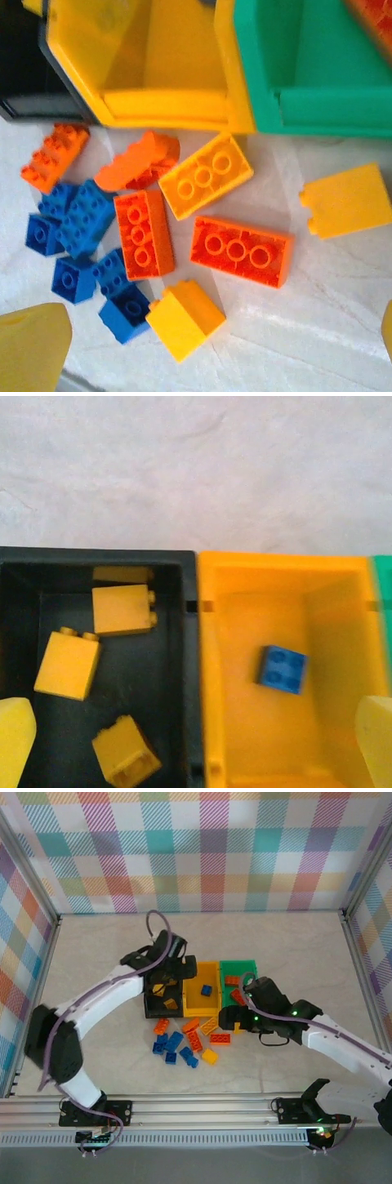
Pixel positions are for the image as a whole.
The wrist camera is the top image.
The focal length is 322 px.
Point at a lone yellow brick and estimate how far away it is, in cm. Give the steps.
Location: (346, 200)
Edges: (310, 213), (386, 191)
Size in pixels = √((386 − 310)² + (213 − 191)²) = 79 px
Actual size ≈ 3.9 cm
Depth = focal length × actual size / size in pixels = 322 × 3.9 / 79 = 15.9 cm
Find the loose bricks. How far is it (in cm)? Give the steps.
Location: (240, 252)
Edges: (234, 275), (246, 224)
Size in pixels = √((246 − 234)² + (275 − 224)²) = 52 px
Actual size ≈ 3.3 cm
Depth = focal length × actual size / size in pixels = 322 × 3.3 / 52 = 20.4 cm
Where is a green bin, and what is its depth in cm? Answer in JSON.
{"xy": [355, 91], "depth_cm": 14.8}
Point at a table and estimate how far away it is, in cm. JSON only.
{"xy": [330, 311], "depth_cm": 20.0}
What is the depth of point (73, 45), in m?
0.194
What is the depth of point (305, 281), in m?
0.206
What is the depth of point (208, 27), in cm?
22.8
